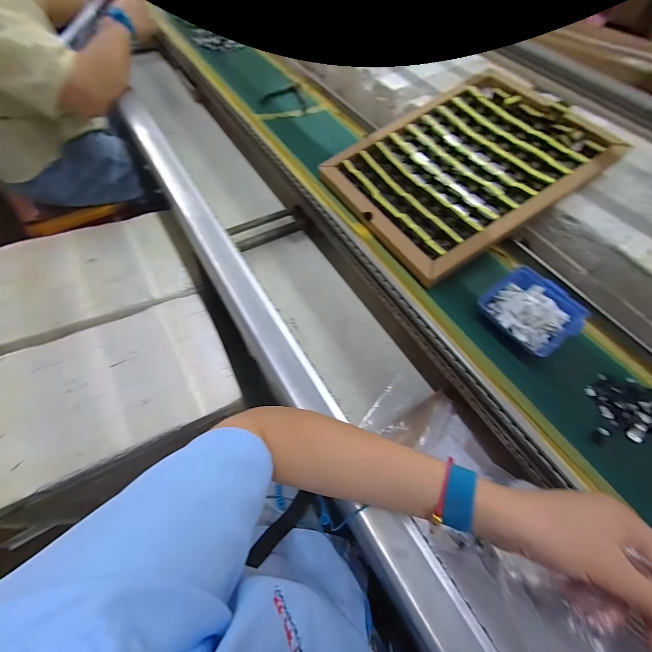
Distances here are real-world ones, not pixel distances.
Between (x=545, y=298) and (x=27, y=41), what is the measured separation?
3.230 feet

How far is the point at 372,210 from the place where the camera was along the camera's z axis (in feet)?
1.588

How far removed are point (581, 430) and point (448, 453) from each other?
6.15 inches

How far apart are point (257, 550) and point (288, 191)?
0.589m

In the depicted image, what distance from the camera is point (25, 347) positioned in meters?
0.634

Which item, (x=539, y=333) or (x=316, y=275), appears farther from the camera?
(x=316, y=275)

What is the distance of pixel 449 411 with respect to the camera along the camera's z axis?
1.482 ft

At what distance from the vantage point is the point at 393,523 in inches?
11.55

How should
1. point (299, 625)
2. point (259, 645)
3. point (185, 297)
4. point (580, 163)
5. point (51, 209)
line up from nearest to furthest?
point (259, 645) → point (299, 625) → point (580, 163) → point (185, 297) → point (51, 209)

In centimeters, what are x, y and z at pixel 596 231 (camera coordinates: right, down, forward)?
(39.4, -13.8, 44.9)

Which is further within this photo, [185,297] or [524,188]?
[185,297]

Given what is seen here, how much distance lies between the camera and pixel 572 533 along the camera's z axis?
0.645 ft

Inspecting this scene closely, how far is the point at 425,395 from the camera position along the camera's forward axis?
459mm

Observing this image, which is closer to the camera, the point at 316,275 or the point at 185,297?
the point at 316,275

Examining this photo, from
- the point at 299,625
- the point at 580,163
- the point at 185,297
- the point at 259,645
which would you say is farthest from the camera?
the point at 185,297

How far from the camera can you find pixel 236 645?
0.129 meters

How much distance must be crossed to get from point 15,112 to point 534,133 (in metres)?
1.089

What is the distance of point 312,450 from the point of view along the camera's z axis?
262 mm

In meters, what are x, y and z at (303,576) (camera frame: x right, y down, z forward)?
(-0.027, 0.298, 0.365)

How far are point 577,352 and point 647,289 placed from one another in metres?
0.135

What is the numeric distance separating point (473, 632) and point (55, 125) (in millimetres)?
1227

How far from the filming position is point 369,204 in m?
0.488

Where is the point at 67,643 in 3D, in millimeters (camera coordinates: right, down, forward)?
(-80, 98, 95)
